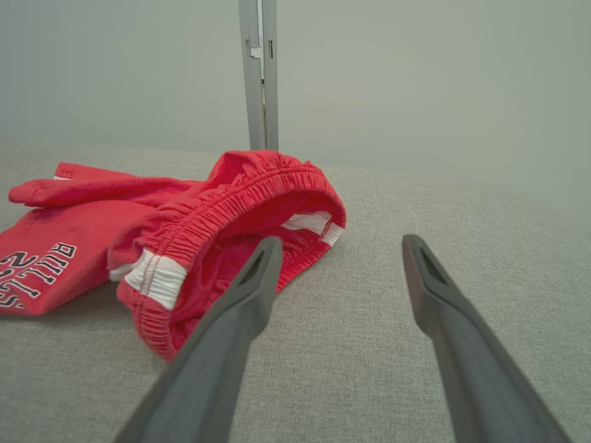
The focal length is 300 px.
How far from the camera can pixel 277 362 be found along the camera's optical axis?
196 millimetres

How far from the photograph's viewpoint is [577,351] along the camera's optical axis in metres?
0.197

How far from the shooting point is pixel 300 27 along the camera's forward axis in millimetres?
639

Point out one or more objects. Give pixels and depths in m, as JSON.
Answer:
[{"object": "gathered waistband", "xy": [233, 202], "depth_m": 0.198}]

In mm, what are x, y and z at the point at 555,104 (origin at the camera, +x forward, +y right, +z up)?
(611, 586, 265)

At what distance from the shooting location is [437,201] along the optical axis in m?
0.366

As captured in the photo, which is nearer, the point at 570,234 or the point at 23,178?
the point at 570,234

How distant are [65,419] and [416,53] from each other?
75.2 cm

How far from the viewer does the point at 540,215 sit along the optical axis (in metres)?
0.361

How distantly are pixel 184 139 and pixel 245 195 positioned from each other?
68.6cm

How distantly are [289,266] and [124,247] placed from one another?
0.120m

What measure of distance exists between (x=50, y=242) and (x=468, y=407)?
29.8cm

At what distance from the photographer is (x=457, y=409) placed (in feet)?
0.196

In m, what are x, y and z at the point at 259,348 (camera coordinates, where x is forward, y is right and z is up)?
(0.203, -0.023, -0.083)

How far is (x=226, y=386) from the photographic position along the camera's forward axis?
0.067m

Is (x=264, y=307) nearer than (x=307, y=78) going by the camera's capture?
Yes

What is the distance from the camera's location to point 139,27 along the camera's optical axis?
683mm

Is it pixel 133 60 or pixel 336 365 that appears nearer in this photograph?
pixel 336 365
